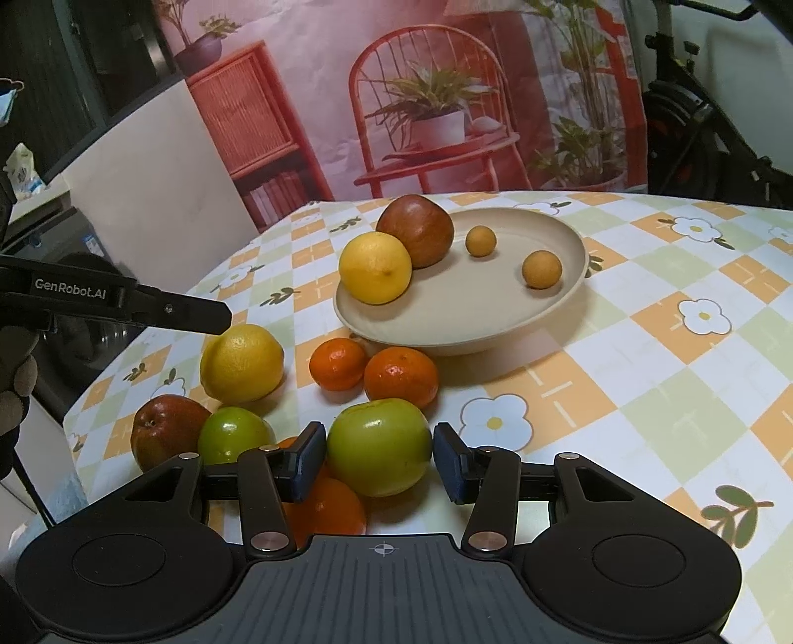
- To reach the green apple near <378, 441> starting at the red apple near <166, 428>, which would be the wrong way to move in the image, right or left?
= left
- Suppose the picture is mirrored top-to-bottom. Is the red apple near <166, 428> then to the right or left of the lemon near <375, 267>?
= left
